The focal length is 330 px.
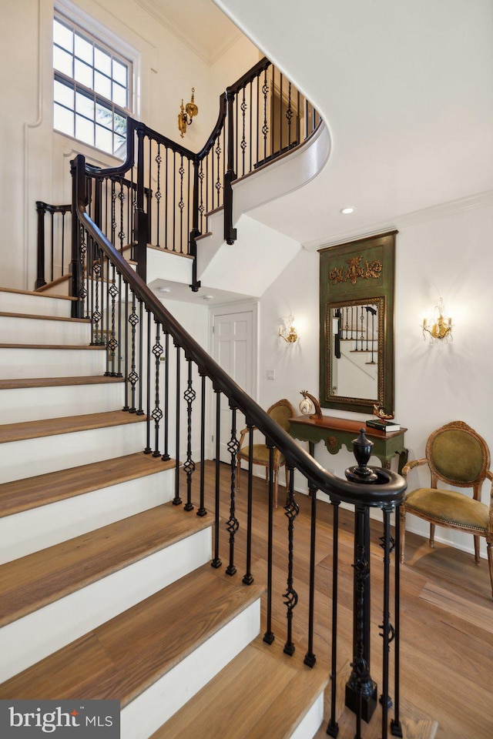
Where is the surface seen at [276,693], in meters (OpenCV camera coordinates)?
(0.10, 1.11, 1.15)

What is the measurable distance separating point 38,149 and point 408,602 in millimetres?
5436

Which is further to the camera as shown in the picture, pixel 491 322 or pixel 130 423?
pixel 491 322

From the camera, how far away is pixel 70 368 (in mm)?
2137

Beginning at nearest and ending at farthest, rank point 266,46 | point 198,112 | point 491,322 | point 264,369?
point 266,46 → point 491,322 → point 264,369 → point 198,112

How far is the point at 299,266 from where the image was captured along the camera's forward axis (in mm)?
3930

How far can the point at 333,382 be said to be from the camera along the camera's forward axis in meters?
3.62

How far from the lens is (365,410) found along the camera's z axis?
3.38 meters

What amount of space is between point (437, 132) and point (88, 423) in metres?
2.44

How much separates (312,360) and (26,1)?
5.01 m

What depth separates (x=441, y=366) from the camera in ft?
9.59

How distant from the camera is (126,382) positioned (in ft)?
6.80

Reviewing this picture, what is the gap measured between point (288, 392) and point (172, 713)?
3.19 m

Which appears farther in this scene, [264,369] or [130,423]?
[264,369]

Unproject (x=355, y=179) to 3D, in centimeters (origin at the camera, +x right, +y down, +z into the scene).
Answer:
(77, -134, 237)

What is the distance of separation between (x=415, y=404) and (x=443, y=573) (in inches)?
52.3

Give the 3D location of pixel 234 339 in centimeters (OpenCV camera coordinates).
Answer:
(-17, -43, 476)

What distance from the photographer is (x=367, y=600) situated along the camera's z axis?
3.88 ft

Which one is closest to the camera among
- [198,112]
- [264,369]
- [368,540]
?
[368,540]

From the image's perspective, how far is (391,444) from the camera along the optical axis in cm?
288

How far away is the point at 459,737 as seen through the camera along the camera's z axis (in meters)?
1.36

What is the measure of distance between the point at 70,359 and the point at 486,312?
3129 millimetres

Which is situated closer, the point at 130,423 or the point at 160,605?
the point at 160,605
